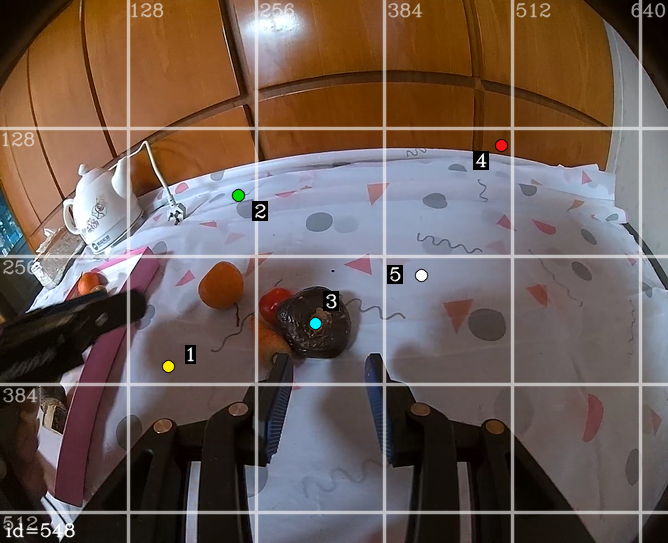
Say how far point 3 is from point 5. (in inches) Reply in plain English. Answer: As the crow flies, point 3 to point 5 is 4.1 inches.
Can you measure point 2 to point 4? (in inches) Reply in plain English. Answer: Going straight from point 2 to point 4 covers 18.3 inches.
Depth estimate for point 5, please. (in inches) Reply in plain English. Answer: Looking through the camera, point 5 is about 8.2 inches away.
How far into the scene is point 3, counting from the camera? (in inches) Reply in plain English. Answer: The camera is separated from point 3 by 6.3 inches.
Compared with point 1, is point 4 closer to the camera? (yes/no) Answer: No.
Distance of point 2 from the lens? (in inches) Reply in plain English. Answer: The range from the camera to point 2 is 14.7 inches.
